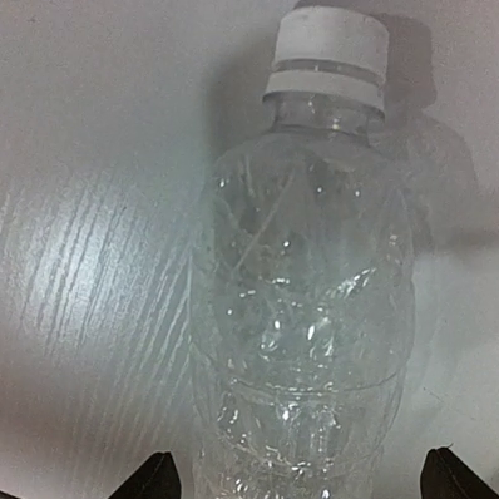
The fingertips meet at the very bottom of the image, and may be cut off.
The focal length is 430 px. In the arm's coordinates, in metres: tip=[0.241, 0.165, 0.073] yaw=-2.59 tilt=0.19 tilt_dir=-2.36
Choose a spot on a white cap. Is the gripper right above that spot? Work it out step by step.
White cap: pixel (334, 34)
Spot straight below the gripper: (283, 408)
Error right in the image ≈ 0.020 m
Error up in the image ≈ 0.099 m
Image right, in the arm's axes = (cos(yaw), sin(yaw)) = (cos(-2.59), sin(-2.59)) = (-0.852, -0.524)
Image up, in the arm's axes = (-sin(yaw), cos(yaw)) = (0.524, -0.852)
Move = error right × image right + error up × image up = 0.020 × (-0.852, -0.524) + 0.099 × (0.524, -0.852) = (0.035, -0.095) m
New position = tip + move = (0.241, 0.165) + (0.035, -0.095) = (0.276, 0.070) m
Distance to move = √(0.035² + (-0.095)²) = 0.101 m
Lined up (within 0.02 m)? 0.101 ≥ 0.02, so no
